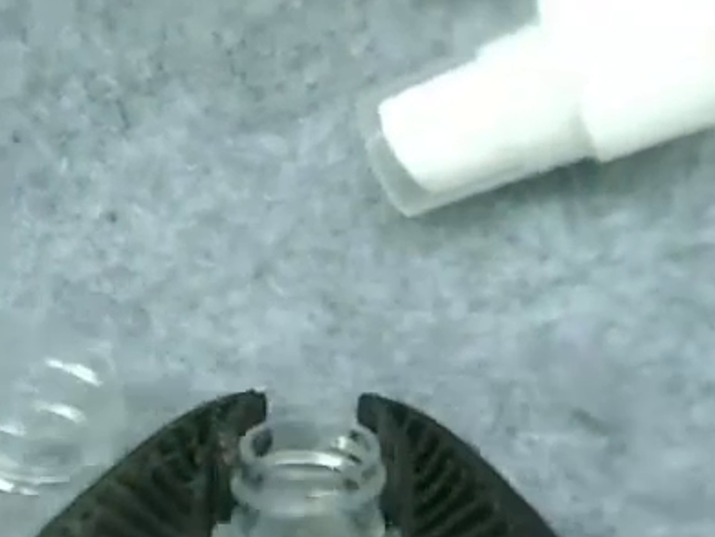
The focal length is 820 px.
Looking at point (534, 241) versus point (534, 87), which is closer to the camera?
point (534, 87)

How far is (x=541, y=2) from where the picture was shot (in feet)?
0.29

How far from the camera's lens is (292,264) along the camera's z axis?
0.387 feet

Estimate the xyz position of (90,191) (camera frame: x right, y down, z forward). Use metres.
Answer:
(-0.040, -0.011, 0.123)

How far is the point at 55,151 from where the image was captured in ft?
0.41

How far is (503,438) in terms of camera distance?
0.12m

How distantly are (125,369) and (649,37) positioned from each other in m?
0.09

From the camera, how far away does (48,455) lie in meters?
0.13

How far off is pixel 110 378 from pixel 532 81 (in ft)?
0.26

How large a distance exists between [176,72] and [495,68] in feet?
0.16

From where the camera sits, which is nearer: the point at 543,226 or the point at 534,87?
the point at 534,87

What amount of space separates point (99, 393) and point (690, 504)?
0.287 feet

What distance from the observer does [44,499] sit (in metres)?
0.14

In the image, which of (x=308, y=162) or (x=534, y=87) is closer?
(x=534, y=87)

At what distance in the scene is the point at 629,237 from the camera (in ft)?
0.35

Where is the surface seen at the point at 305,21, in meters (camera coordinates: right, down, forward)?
(-0.007, -0.033, 0.111)

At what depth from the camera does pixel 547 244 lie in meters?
0.11

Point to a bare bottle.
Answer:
(303, 526)
